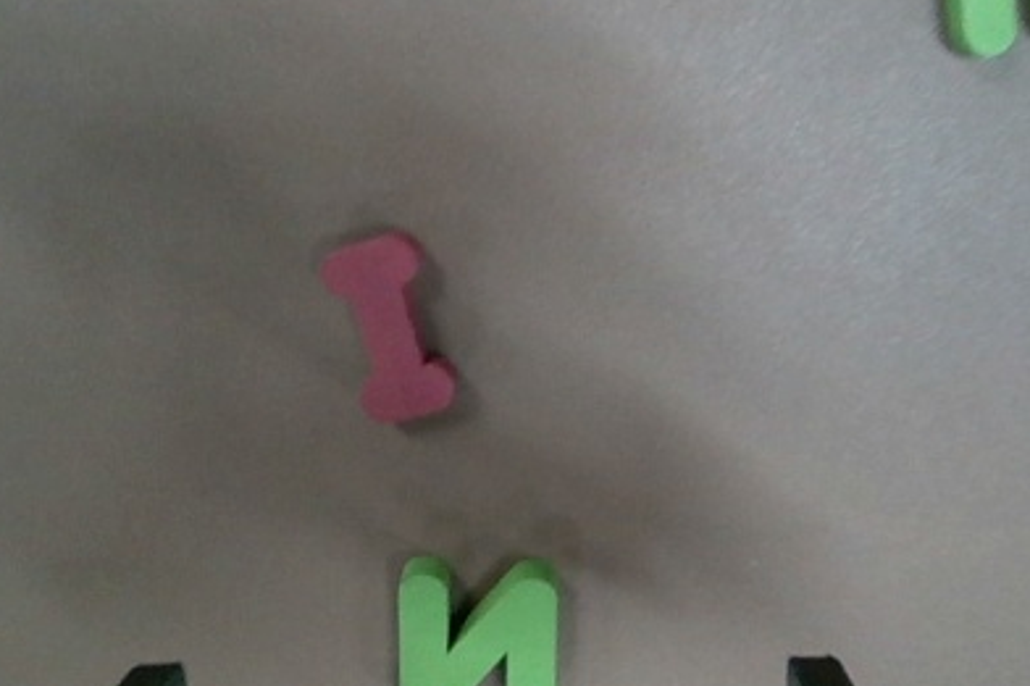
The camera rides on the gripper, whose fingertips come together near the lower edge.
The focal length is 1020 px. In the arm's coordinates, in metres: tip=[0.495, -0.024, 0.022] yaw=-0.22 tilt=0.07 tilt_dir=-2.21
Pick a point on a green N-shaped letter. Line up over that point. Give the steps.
Green N-shaped letter: pixel (508, 632)
Where the gripper would land: (500, 612)
Offset right in the picture ≈ 0.001 m
Offset up in the picture ≈ -0.005 m
Picture right, in the arm's axes = (cos(yaw), sin(yaw)) = (cos(-0.22), sin(-0.22)) = (0.976, -0.218)
Picture up, in the arm's axes = (-sin(yaw), cos(yaw)) = (0.218, 0.976)
Move = offset right × picture right + offset up × picture up = 0.001 × (0.976, -0.218) + (-0.005) × (0.218, 0.976) = (0.000, -0.005) m
Goal = tip + move = (0.495, -0.024) + (0.000, -0.005) = (0.495, -0.029) m
Length of the move = √(0.000² + (-0.005)²) = 0.005 m
Lined up before the move (within 0.02 m)? 0.005 < 0.02, so yes
